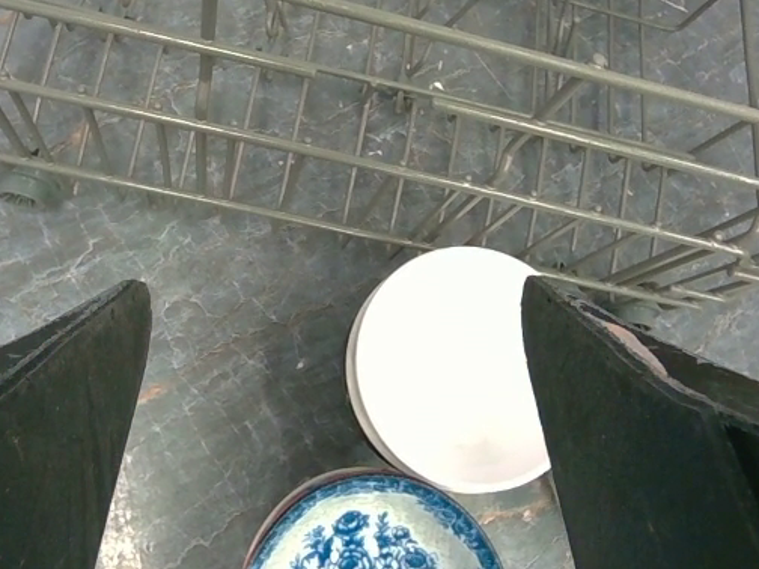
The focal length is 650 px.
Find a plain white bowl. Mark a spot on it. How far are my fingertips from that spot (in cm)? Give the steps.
Where the fingertips would meet: pixel (332, 294), depth ≈ 14.9 cm
Plain white bowl: pixel (454, 369), depth ≈ 29.8 cm
Ahead = object depth - fingertip depth = 29.8 - 14.9 = 14.9 cm
Right of the fingertips ≈ 5.3 cm
Down from the fingertips ≈ 5.3 cm
Distance = sqrt(ahead^2 + right^2 + down^2) = sqrt(14.9^2 + 5.3^2 + 5.3^2) = 16.7 cm
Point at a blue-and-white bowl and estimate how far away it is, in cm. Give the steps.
Location: (371, 535)
Edges: (267, 520), (473, 520)
Apparent span = 473 - 267 = 206 px
True span ≈ 9.1 cm
Depth = focal length * true span / apparent span = 650 * 9.1 / 206 = 28.7 cm
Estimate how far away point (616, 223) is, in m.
0.28
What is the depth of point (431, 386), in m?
0.29
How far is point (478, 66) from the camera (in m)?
0.48
